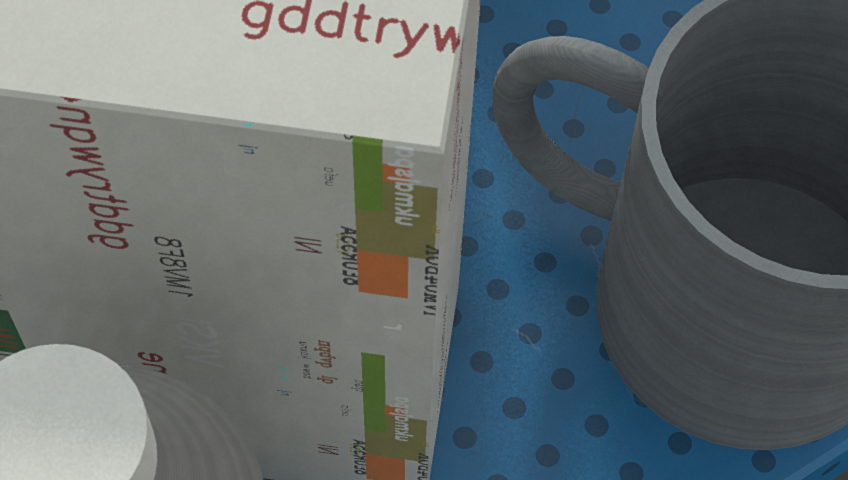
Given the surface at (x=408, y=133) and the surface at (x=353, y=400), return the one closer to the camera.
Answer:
The surface at (x=408, y=133) is the nearer one.
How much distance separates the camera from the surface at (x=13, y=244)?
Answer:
Looks like 31.7 cm.
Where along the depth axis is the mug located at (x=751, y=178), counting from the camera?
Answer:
45.2 cm or so.
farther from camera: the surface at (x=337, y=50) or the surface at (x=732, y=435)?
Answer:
The surface at (x=732, y=435), by depth.
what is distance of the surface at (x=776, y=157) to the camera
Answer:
Roughly 44.1 cm.
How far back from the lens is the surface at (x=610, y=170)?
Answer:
Roughly 45.7 cm.
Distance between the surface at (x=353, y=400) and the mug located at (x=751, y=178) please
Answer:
The distance is about 14.5 cm.
